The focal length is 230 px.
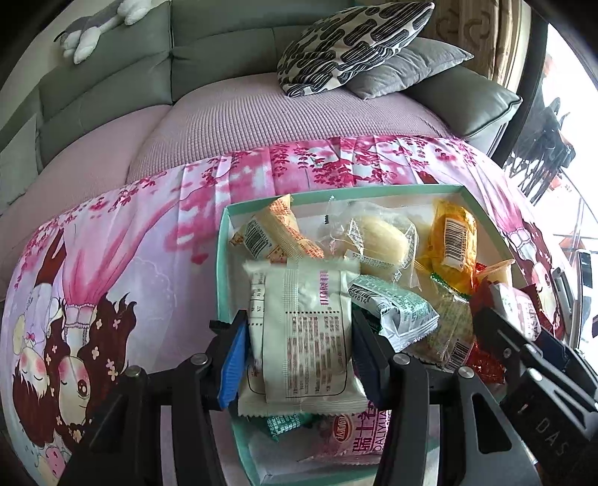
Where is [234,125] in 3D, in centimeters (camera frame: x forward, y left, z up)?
(35.0, 11.3, 23.5)

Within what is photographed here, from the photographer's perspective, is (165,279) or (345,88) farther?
(345,88)

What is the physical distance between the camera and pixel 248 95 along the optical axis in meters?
0.421

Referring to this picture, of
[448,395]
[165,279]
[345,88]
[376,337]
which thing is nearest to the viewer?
[448,395]

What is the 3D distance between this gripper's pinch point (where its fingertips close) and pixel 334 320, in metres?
0.031

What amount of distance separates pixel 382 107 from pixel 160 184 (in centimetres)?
45.2

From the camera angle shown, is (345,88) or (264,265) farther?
(345,88)

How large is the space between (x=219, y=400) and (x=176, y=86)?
37.91 inches

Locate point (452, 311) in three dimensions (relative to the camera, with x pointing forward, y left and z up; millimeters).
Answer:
(140, -115, -40)

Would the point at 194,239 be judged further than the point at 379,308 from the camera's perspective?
Yes

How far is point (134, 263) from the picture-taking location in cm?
20.2

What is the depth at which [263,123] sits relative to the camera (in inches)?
13.78

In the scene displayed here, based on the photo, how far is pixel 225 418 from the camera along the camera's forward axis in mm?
131

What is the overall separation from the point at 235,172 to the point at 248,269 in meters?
0.203

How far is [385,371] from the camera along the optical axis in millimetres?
70

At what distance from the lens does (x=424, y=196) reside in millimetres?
233

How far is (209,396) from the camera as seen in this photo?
63 millimetres

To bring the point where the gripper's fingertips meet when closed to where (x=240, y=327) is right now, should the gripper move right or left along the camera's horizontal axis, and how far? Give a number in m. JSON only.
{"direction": "left", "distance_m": 0.026}

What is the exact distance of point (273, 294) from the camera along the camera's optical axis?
10.9cm

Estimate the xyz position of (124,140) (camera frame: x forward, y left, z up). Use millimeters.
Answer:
(425, 467, 316)

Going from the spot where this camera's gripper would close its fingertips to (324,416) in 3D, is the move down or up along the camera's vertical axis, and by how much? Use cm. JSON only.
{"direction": "down", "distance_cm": 5.8}

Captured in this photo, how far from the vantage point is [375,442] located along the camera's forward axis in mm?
96

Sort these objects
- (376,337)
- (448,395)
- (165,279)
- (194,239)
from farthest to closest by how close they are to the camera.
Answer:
(194,239) > (165,279) > (376,337) > (448,395)

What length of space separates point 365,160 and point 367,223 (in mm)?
173

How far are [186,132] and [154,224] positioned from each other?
0.784 feet

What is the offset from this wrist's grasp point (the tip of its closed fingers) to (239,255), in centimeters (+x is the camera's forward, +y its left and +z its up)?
(7.1, 5.2, 3.6)

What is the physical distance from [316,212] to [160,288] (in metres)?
0.168
